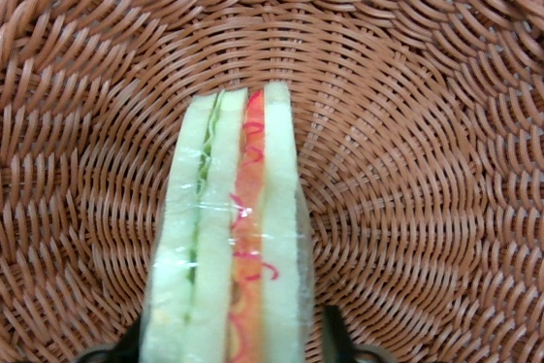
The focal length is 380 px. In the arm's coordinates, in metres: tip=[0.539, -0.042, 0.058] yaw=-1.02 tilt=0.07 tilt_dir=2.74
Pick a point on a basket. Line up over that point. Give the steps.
Basket: at (426, 155)
Spot straight below the gripper: (245, 319)
Error right in the picture ≈ 0.088 m
Error up in the picture ≈ 0.067 m
Picture right, in the arm's axes = (cos(yaw), sin(yaw)) = (cos(-1.02), sin(-1.02)) = (0.523, -0.852)
Picture up, in the arm's axes = (-sin(yaw), cos(yaw)) = (0.852, 0.523)
Move = error right * picture right + error up * picture up = 0.088 * (0.523, -0.852) + 0.067 * (0.852, 0.523) = (0.103, -0.040) m
New position = tip + move = (0.539, -0.042) + (0.103, -0.040) = (0.642, -0.082) m
Length of the move = sqrt(0.103^2 + (-0.040)^2) = 0.110 m
Lined up before the move (within 0.02 m)? 0.110 >= 0.02, so no
